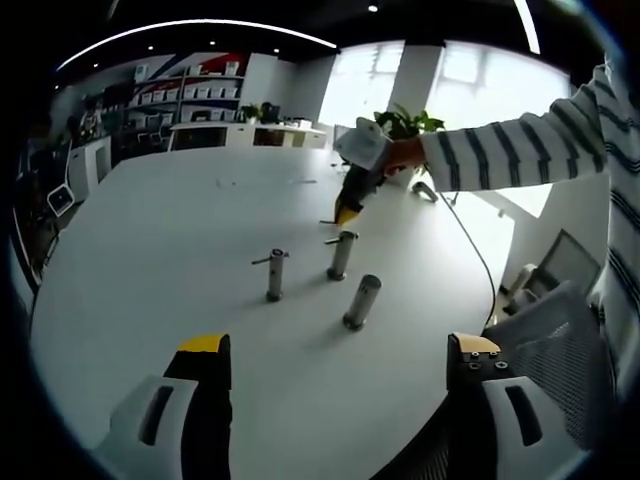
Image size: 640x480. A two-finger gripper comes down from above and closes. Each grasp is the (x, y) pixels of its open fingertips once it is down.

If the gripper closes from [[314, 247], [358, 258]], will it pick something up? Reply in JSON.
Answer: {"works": true}

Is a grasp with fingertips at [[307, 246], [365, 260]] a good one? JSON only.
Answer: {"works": true}

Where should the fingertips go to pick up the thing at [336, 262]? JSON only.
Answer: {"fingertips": [[325, 245], [349, 261]]}

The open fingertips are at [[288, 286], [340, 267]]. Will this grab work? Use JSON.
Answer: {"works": false, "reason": "finger_hits_object"}

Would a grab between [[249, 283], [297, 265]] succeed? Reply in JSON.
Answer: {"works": true}

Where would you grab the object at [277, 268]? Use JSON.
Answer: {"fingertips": [[241, 278], [305, 272]]}

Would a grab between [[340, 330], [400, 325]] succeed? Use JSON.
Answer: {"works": false, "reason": "misses"}

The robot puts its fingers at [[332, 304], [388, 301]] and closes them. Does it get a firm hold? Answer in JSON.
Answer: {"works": true}

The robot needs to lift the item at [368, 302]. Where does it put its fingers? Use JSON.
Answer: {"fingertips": [[351, 290], [373, 314]]}

